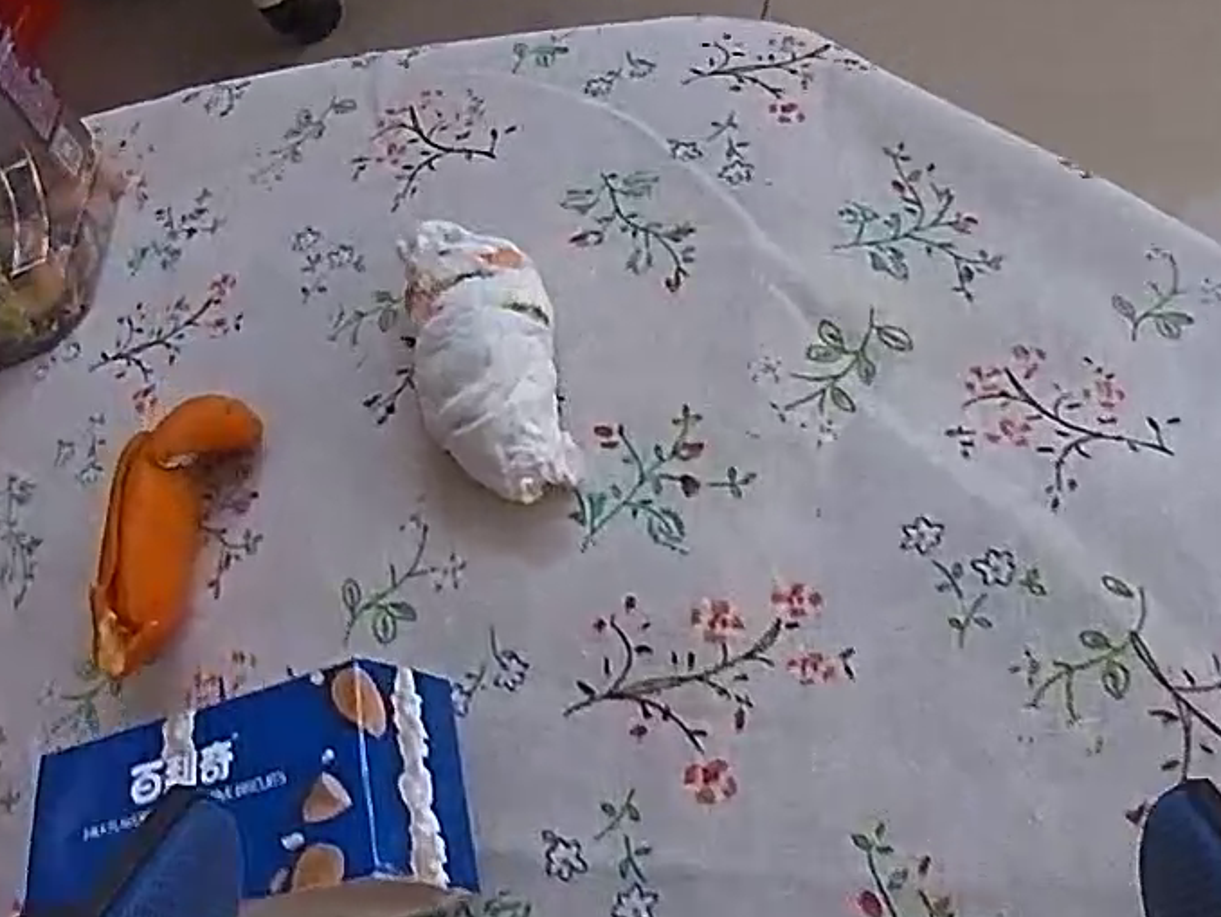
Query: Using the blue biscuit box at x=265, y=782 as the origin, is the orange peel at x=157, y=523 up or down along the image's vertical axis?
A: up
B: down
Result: A
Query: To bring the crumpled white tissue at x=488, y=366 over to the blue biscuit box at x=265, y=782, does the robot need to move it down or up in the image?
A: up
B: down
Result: B
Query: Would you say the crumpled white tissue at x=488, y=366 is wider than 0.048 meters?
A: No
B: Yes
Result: A
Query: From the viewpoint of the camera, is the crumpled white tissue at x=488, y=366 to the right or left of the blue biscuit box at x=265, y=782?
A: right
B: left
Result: A
